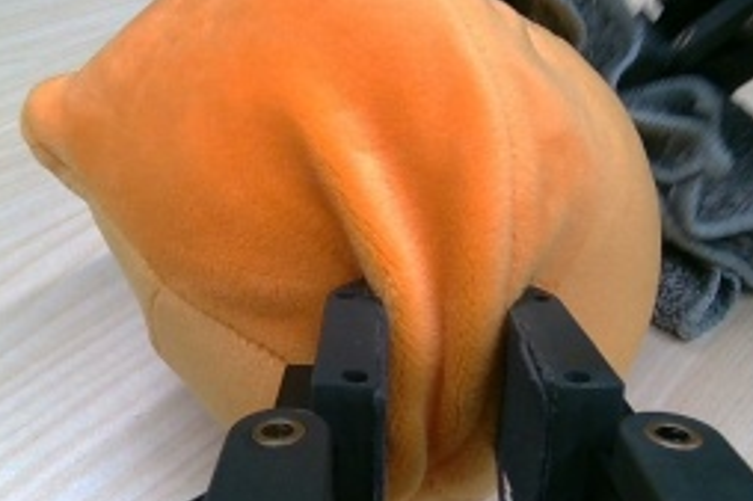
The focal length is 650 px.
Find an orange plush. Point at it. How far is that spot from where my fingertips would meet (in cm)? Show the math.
Where the fingertips would meet: at (437, 345), depth ≈ 11.4 cm
Orange plush: at (327, 128), depth ≈ 9.4 cm
Ahead = object depth - fingertip depth = 9.4 - 11.4 = -2.0 cm
Right of the fingertips ≈ -1.8 cm
Down from the fingertips ≈ -3.3 cm
Distance = √(ahead² + right² + down²) = √((-2.0)² + (-1.8)² + (-3.3)²) = 4.3 cm
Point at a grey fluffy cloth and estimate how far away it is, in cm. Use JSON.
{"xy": [751, 217], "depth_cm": 19.8}
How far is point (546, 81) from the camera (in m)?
0.11
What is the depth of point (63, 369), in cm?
18.6
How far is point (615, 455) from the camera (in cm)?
7.2
